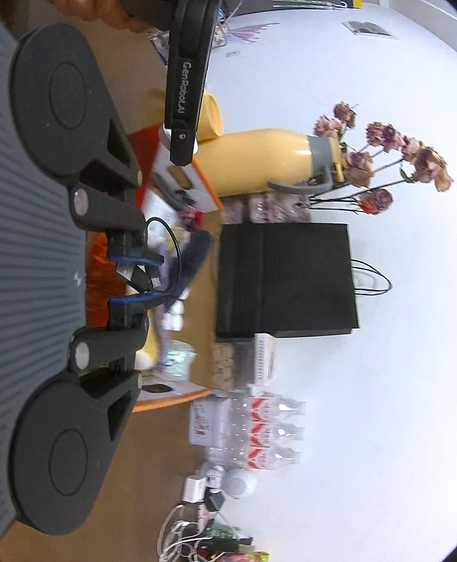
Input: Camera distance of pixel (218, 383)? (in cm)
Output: roughly 50.8 cm
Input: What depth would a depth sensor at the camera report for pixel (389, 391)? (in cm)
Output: roughly 49.6 cm
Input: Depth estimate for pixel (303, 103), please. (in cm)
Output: roughly 86.1 cm
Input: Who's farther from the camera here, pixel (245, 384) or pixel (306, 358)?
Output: pixel (306, 358)
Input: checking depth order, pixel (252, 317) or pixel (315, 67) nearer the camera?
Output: pixel (252, 317)
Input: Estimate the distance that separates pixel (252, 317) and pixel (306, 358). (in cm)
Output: roughly 18.7 cm
